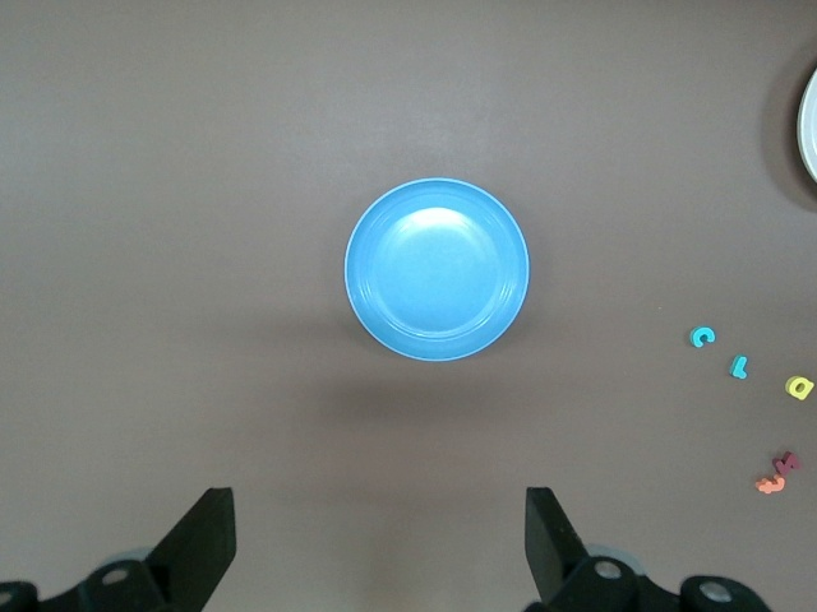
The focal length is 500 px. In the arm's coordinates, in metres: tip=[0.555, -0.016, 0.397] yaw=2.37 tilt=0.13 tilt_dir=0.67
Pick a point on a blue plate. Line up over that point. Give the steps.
Blue plate: pixel (438, 267)
Where the gripper would land: (408, 292)
Error right in the picture ≈ 0.034 m
Error up in the picture ≈ 0.027 m
Picture right, in the arm's axes = (cos(yaw), sin(yaw)) = (cos(2.37), sin(2.37)) = (-0.717, 0.697)
Picture up, in the arm's axes = (-sin(yaw), cos(yaw)) = (-0.697, -0.717)
Move = error right · picture right + error up · picture up = 0.034 · (-0.717, 0.697) + 0.027 · (-0.697, -0.717) = (-0.043, 0.004) m
Target = tip + move = (0.555, -0.016) + (-0.043, 0.004) = (0.512, -0.012) m
Distance to move = √((-0.043)² + 0.004²) = 0.043 m
Lined up before moving (within 0.02 m)? 0.043 ≥ 0.02, so no
